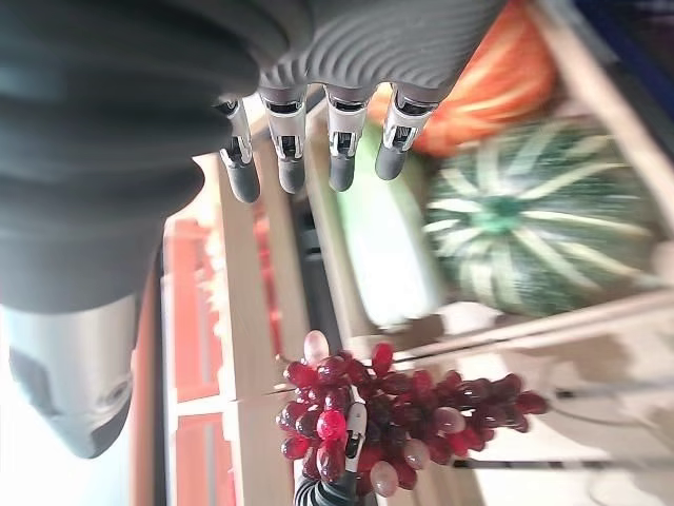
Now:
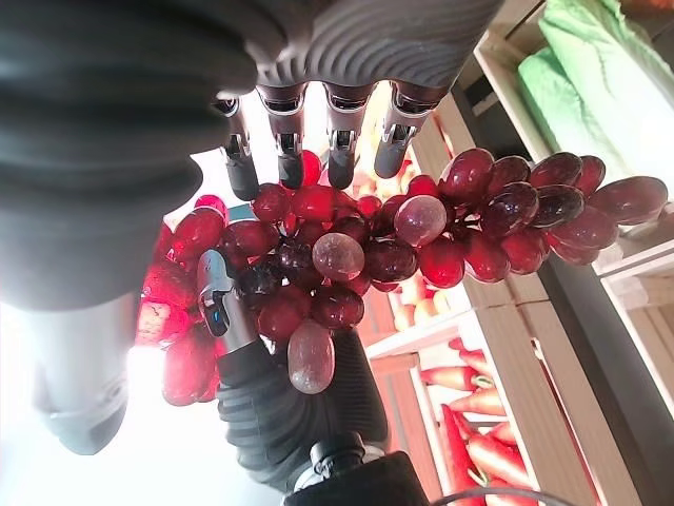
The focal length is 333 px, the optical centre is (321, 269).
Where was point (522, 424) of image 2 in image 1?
out of view
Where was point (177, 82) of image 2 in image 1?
on the gripper
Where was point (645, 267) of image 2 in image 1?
hidden
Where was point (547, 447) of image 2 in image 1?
out of view
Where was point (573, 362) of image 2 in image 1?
hidden
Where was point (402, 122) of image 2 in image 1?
on the gripper
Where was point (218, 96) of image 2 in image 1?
on the gripper
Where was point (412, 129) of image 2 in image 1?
on the gripper
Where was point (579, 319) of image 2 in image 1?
hidden
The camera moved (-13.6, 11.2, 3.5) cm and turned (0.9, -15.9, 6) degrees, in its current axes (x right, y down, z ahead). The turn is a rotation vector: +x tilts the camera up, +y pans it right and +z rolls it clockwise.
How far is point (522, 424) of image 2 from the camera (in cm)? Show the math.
Same point in image 1: out of view, so can't triangulate
Depth by eye ≈ 32.2 cm
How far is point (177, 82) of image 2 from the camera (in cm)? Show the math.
Same point in image 1: it moves with the camera, so can't triangulate
Depth by eye ≈ 5.0 cm
